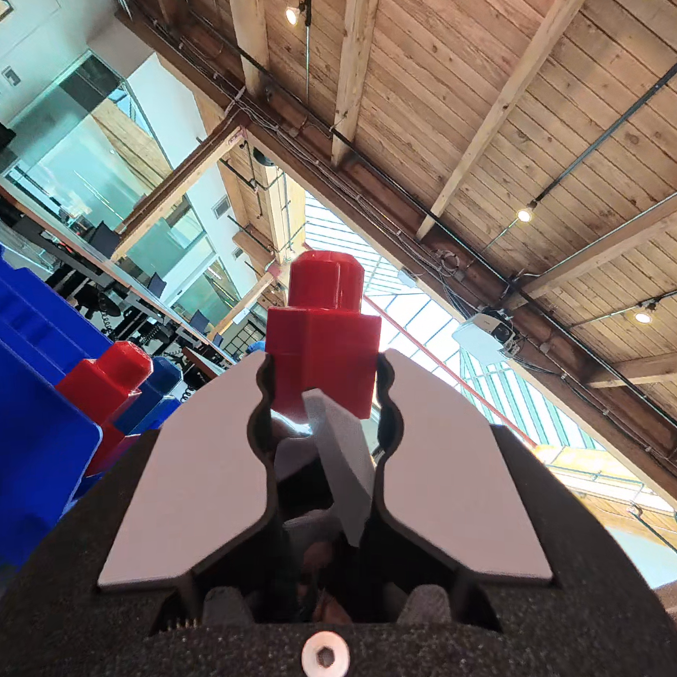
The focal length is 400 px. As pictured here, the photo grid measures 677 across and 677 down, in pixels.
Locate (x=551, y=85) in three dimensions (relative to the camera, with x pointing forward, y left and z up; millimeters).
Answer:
(2755, -1329, 1556)

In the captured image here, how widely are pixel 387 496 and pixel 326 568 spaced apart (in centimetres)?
9.3

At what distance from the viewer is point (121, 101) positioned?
5107 millimetres

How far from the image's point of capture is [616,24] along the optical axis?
7.575 ft

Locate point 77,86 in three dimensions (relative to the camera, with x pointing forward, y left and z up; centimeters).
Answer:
(491.8, 306.4, 288.6)

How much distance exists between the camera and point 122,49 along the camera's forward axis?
4961 millimetres

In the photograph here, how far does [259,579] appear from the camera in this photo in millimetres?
70

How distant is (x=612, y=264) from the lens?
3406 mm

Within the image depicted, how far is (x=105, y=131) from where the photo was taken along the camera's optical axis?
5.169m

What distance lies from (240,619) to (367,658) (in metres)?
0.019

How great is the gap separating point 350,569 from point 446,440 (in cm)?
8.7

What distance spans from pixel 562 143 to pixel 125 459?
11.649ft

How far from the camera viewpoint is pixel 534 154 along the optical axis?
319.0 cm

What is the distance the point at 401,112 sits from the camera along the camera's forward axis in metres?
3.811

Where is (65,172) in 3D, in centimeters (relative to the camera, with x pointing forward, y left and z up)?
(507.8, 338.9, 199.9)

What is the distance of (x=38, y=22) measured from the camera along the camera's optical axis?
4.422 meters
